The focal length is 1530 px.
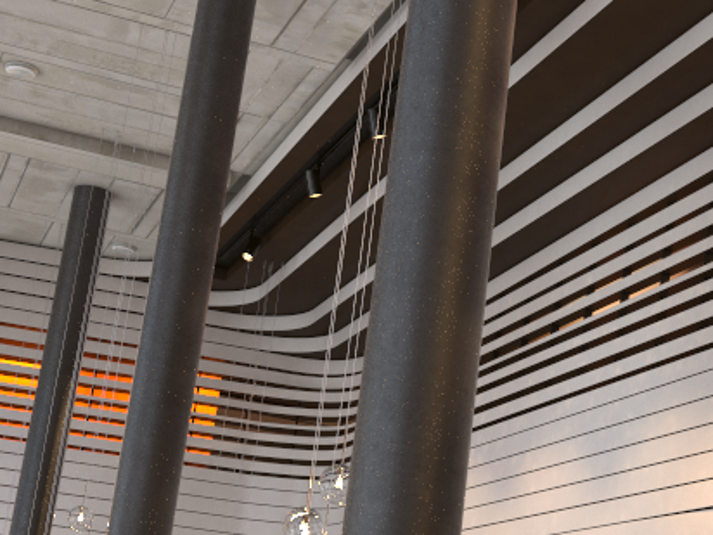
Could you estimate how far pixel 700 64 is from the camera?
32.0 feet

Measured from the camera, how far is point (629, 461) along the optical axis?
10593mm

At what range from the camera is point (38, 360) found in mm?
17360

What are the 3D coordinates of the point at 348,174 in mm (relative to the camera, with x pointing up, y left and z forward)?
(821, 70, 13436)

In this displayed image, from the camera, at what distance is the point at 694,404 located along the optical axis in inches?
390

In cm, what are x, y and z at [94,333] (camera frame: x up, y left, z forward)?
(-76, 301, 1746)

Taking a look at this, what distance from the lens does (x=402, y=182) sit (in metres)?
5.03

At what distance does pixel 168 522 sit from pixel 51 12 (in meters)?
4.46

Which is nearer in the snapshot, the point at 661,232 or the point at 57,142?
the point at 661,232

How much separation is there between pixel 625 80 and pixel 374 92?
6.93 ft

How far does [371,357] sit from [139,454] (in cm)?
430

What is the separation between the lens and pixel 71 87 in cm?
1285

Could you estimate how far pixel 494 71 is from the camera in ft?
16.9

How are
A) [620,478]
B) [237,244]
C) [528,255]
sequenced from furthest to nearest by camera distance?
[237,244], [528,255], [620,478]

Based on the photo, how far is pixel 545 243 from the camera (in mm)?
12892

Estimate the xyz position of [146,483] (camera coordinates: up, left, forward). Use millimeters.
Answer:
(-1260, 1225, 8858)

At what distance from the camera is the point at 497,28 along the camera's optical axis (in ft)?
17.0

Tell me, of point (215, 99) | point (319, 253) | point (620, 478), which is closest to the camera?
point (215, 99)

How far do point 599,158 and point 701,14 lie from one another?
6.93 feet

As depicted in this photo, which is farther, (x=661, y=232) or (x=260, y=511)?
(x=260, y=511)

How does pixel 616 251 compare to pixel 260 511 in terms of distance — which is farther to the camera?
pixel 260 511

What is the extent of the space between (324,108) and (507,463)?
3262 mm

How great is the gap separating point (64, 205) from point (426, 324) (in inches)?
438
